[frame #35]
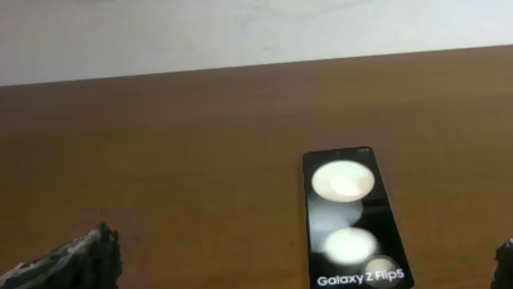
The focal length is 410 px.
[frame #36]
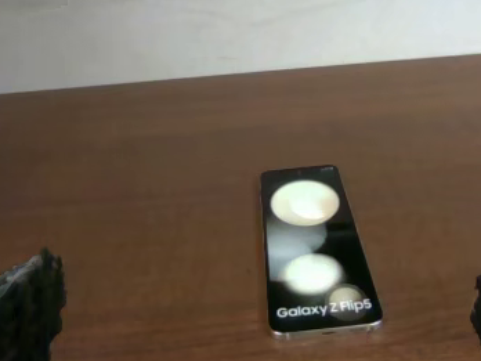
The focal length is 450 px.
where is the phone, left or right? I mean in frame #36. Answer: Right.
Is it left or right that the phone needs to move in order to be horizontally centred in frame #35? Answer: Left.
